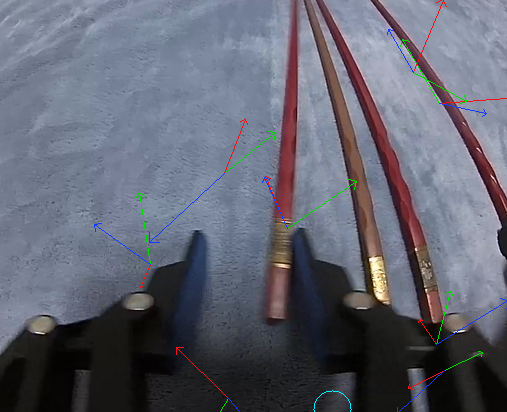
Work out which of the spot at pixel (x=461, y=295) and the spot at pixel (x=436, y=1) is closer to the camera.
the spot at pixel (x=461, y=295)
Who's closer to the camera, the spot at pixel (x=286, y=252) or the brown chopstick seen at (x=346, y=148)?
the spot at pixel (x=286, y=252)
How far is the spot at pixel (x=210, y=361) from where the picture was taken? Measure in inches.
approx. 4.3 in
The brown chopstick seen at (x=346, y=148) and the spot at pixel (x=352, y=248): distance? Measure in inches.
approx. 1.9 in
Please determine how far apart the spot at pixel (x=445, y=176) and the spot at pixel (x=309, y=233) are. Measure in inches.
approx. 3.2 in
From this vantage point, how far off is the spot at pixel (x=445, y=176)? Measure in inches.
approx. 5.9 in
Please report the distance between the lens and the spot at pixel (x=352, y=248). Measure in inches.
approx. 5.1 in
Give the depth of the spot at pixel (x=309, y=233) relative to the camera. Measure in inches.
approx. 5.2 in
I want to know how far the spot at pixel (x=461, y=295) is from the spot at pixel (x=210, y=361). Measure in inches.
approx. 4.2 in
